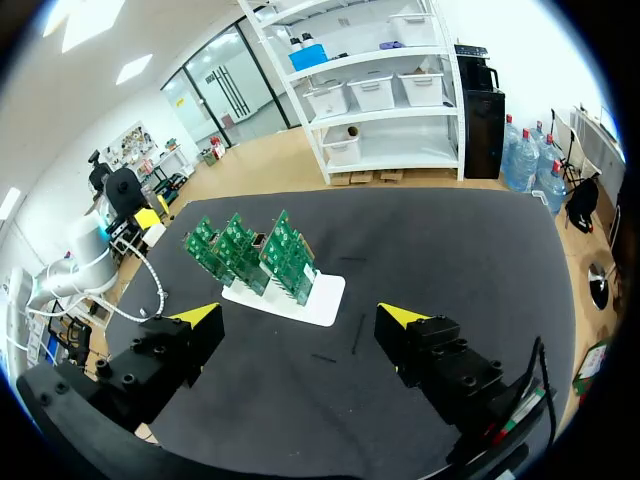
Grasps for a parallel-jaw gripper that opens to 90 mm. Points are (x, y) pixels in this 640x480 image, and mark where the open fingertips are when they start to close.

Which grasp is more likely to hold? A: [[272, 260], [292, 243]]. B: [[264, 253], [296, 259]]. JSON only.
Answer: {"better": "B", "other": "too_narrow"}

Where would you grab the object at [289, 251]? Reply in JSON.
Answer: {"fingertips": [[260, 281], [302, 222]]}

